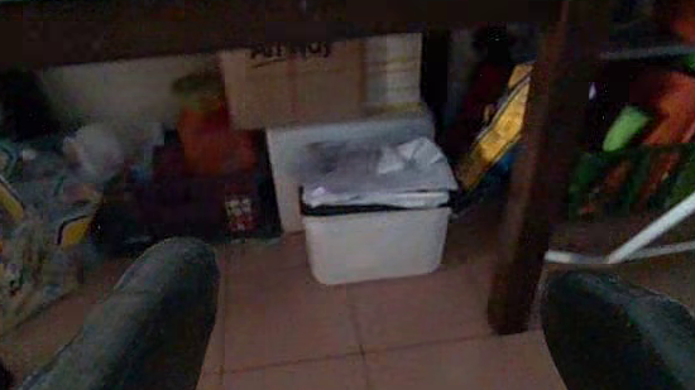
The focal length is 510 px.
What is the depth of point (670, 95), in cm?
106.0
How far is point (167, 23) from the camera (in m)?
0.56
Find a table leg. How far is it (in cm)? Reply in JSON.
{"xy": [571, 42], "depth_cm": 64.9}
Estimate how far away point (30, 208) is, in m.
1.00
